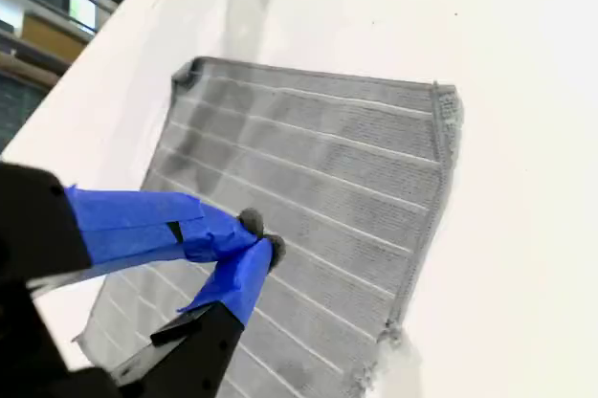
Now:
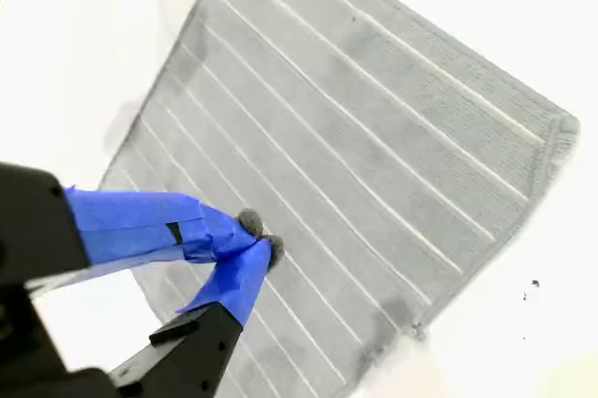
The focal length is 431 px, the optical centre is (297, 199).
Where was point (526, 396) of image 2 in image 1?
out of view
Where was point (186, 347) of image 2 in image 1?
on the gripper
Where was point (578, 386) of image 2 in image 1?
out of view
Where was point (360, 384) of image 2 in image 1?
out of view
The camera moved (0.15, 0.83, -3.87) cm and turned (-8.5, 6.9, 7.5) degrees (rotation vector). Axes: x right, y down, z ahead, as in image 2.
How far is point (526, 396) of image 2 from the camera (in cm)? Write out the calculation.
In image 1: out of view, so can't triangulate
Estimated depth ≈ 18.1 cm
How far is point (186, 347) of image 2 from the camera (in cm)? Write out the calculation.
In image 1: it moves with the camera, so can't triangulate
Estimated depth ≈ 8.9 cm
